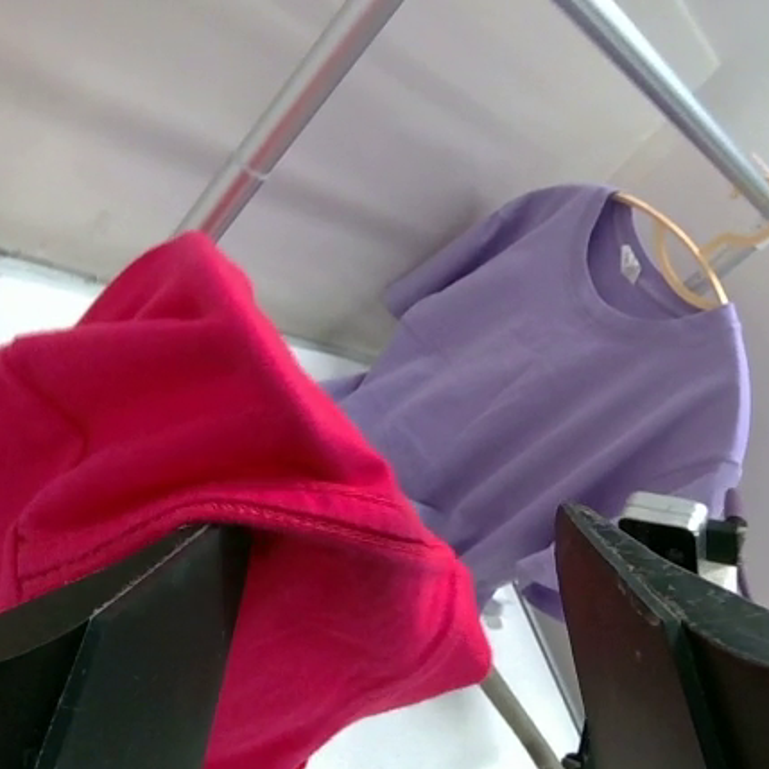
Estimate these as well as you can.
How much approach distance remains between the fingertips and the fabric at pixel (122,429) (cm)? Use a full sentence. The gripper's remaining advance to be level with the fabric at pixel (122,429) is 1.7cm.
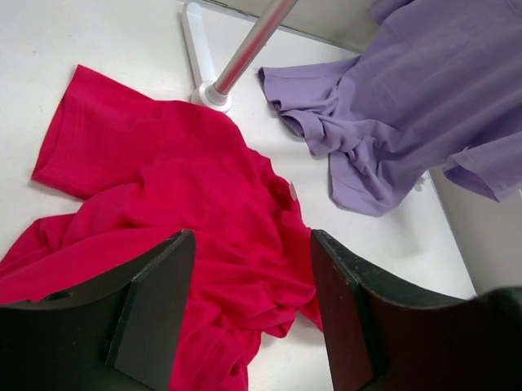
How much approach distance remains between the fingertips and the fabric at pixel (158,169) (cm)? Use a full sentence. The gripper's remaining advance to be level with the fabric at pixel (158,169) is 19.3cm.
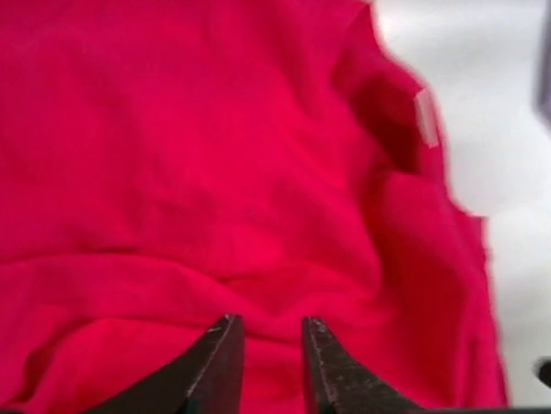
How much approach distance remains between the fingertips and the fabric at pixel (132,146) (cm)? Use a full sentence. The gripper's remaining advance to be level with the fabric at pixel (132,146) is 9.5cm.
